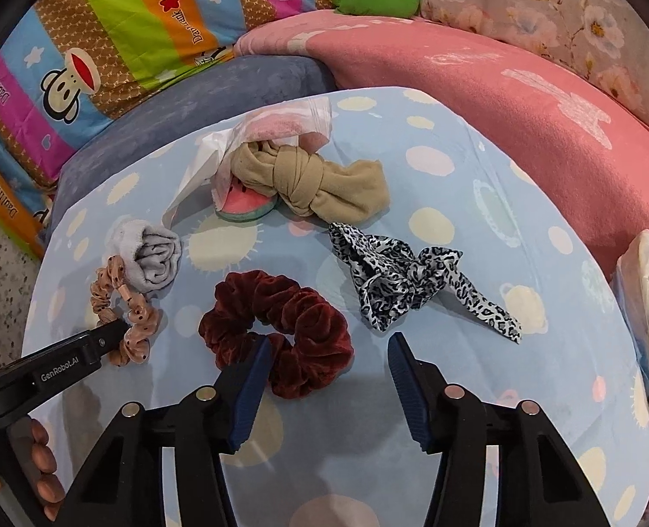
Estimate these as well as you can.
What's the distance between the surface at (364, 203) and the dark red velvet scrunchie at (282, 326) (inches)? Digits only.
3.7
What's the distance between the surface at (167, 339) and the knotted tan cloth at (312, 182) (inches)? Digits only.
5.7
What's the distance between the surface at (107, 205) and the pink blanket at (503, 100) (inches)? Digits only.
22.0
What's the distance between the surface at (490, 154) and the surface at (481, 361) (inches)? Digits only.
8.6
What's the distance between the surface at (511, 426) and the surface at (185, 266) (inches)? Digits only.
8.6
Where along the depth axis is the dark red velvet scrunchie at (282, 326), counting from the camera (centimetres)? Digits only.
14.3
